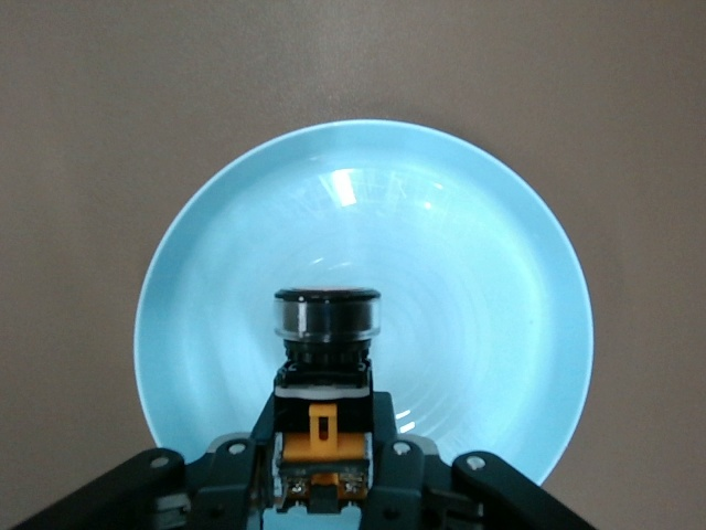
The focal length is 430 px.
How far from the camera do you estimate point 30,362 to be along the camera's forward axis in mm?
186

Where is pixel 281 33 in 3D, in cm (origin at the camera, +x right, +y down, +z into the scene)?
(-3.2, -10.0, 17.9)

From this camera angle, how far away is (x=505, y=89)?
7.35 inches

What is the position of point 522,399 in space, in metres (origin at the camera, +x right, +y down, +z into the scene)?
(0.075, 0.059, 0.193)

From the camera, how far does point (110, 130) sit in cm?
17.9

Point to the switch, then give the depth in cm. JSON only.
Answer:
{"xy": [325, 363], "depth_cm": 13.4}

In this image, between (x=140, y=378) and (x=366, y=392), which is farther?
(x=140, y=378)

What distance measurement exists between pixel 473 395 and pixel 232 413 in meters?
0.109

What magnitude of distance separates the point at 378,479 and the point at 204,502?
3.9 cm

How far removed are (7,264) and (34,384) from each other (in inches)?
2.12

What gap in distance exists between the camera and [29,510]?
192 mm

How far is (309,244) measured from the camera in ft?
0.605

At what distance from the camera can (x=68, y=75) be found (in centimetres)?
17.6

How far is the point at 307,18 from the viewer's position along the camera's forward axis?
17.9cm

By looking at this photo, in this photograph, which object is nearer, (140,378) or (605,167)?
(140,378)

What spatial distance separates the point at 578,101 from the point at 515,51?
3.6 centimetres

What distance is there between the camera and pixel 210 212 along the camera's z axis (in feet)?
0.562
